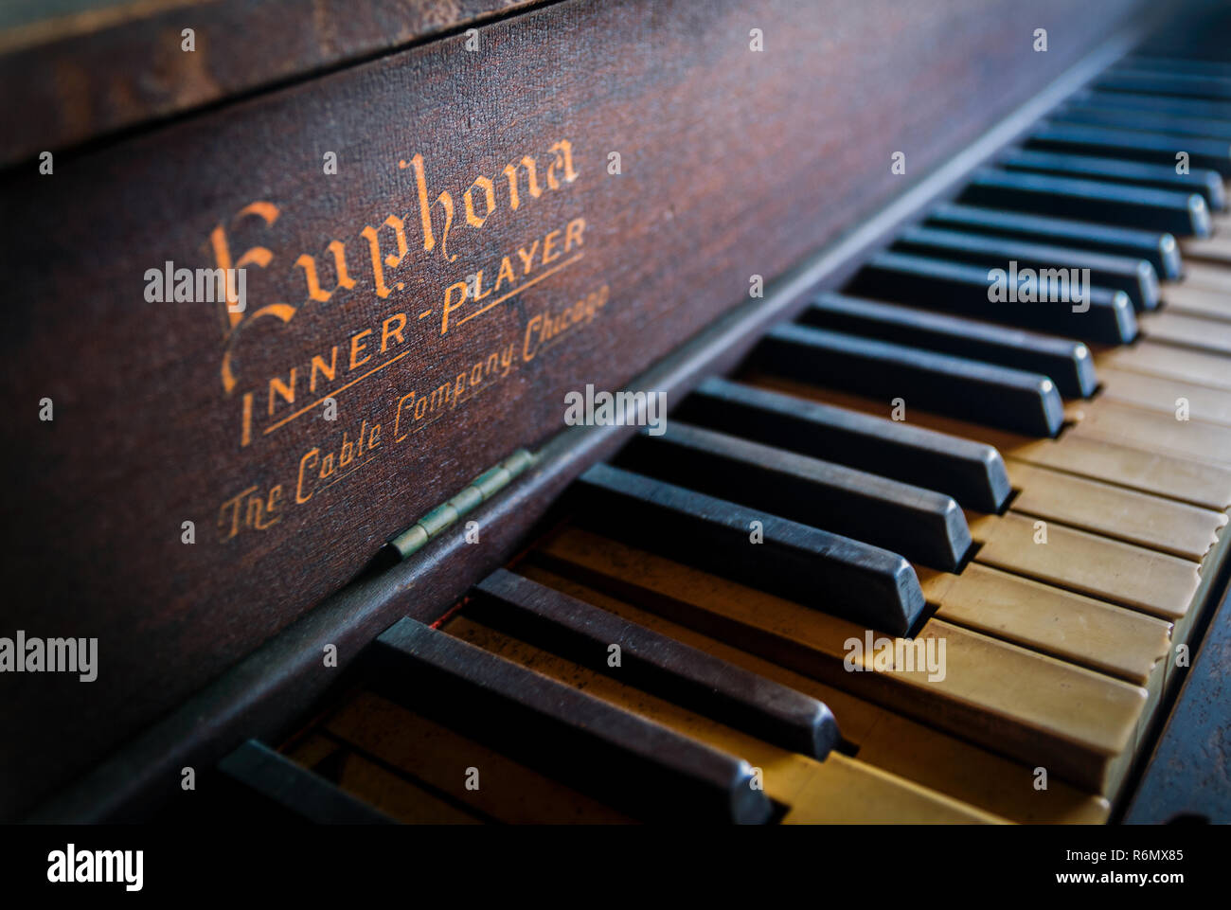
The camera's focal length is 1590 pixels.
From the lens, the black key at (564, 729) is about 29.0 cm away.
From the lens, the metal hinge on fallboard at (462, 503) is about 33.0 cm away.
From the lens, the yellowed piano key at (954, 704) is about 30.1 cm away.
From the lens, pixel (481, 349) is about 32.7 cm away.
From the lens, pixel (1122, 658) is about 30.7 cm away.
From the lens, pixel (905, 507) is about 33.7 cm away.
